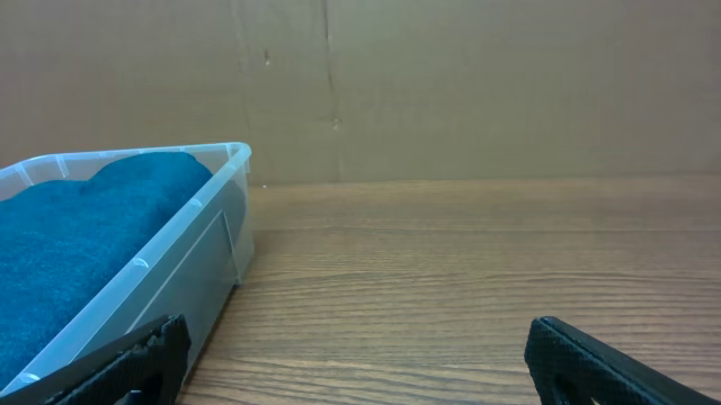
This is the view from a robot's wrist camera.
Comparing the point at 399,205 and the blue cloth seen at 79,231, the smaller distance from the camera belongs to the blue cloth seen at 79,231.
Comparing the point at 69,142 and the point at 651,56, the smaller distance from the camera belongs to the point at 651,56.
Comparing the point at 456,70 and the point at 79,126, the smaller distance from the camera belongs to the point at 456,70.
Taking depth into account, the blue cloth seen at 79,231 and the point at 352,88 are 42.9 cm apart.
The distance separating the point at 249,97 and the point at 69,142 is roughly 37.0 cm.
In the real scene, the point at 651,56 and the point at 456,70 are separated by 27.8 cm, point to point.
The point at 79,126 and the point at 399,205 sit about 59.8 cm from each other.
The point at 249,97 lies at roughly 60.9 cm from the camera.
